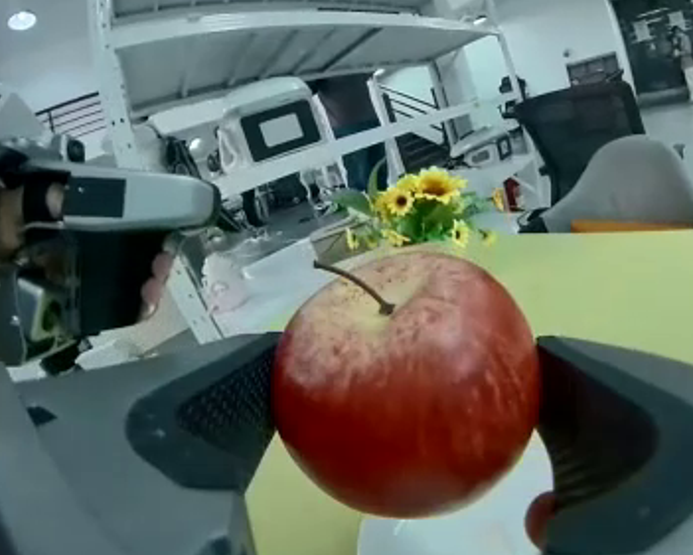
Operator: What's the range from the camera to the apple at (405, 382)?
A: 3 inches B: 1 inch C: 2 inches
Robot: A
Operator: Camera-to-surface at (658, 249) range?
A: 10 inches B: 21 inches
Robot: A
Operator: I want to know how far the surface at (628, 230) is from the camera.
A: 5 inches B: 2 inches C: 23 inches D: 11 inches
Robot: C
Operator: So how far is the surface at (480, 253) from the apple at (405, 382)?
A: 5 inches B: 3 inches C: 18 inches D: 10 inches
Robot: C
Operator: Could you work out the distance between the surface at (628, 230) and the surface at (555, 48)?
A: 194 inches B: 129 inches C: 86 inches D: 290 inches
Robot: A
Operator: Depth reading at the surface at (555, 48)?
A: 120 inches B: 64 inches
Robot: A
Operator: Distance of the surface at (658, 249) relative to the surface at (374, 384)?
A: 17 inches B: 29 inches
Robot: A
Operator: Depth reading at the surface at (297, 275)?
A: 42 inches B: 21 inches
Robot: A
